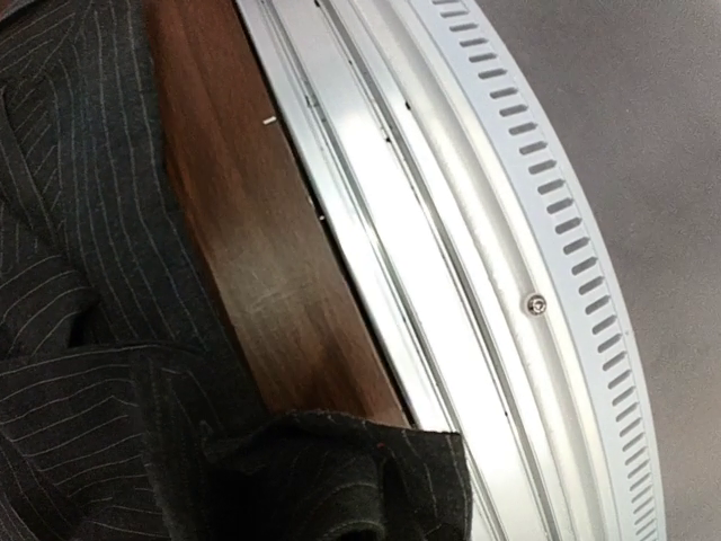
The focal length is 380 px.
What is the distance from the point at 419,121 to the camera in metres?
0.173

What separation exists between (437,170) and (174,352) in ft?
0.480

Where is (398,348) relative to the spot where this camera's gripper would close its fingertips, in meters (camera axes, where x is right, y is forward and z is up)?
(0.011, 0.077, 0.023)

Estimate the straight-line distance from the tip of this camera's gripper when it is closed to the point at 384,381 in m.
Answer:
0.077

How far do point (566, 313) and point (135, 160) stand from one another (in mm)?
221

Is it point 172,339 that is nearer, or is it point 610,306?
point 172,339

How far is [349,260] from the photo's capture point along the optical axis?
170 millimetres

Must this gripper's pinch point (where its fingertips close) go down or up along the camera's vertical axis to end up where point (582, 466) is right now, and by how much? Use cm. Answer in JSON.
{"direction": "down", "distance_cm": 4.9}

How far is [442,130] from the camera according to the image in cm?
17.3

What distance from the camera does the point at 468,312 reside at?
0.171m

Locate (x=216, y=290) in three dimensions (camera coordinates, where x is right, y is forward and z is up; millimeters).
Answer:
(-72, 167, -4)

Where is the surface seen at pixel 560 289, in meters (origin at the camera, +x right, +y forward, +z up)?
(0.094, 0.173, -0.004)

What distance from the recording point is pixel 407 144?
0.566 feet

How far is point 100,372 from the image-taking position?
0.452 feet

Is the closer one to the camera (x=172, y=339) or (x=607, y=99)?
(x=172, y=339)

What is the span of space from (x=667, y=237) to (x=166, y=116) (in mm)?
291

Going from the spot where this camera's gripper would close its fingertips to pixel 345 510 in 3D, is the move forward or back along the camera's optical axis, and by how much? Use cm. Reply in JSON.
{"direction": "back", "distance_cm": 2.5}

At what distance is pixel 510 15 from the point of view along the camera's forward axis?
0.581 feet

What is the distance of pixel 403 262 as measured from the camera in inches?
6.73

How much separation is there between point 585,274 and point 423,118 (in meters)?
0.114

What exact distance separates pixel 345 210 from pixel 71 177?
0.490 ft

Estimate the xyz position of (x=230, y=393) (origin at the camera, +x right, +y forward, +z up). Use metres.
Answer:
(-0.062, 0.156, -0.050)

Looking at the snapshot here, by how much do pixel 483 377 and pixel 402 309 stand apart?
51 mm

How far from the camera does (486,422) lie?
0.170 meters
